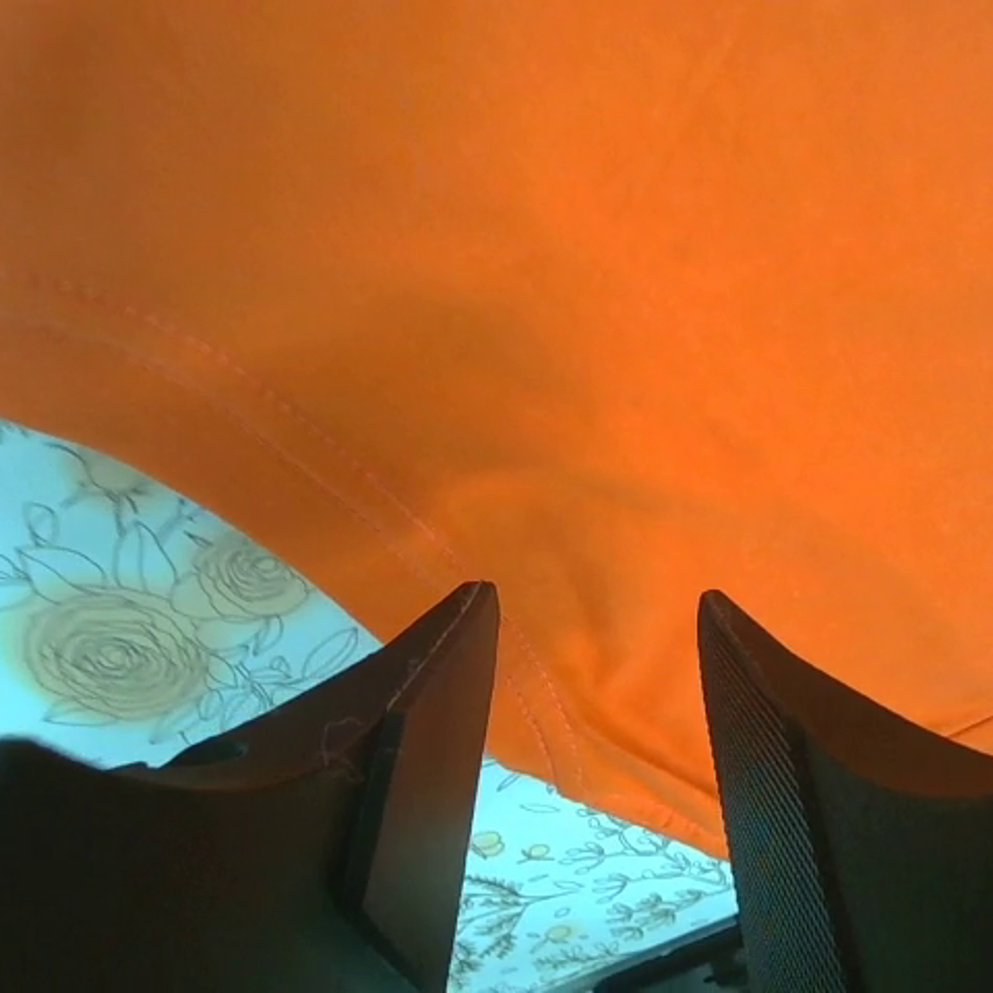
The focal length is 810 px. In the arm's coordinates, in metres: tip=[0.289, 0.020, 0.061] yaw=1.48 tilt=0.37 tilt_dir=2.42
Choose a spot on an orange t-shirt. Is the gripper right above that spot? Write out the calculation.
Orange t-shirt: pixel (851, 315)
Spot straight below the gripper: (546, 471)
Error right in the picture ~ 0.070 m
Error up in the picture ~ 0.032 m
Picture right, in the arm's axes = (cos(yaw), sin(yaw)) = (cos(1.48), sin(1.48)) = (0.091, 0.996)
Picture up, in the arm's axes = (-sin(yaw), cos(yaw)) = (-0.996, 0.091)
Move = error right * picture right + error up * picture up = 0.070 * (0.091, 0.996) + 0.032 * (-0.996, 0.091) = (-0.026, 0.073) m
Target = tip + move = (0.289, 0.020) + (-0.026, 0.073) = (0.263, 0.093) m
Distance to move = sqrt((-0.026)**2 + 0.073**2) = 0.077 m
Lined up (within 0.02 m)? 0.077 >= 0.02, so no
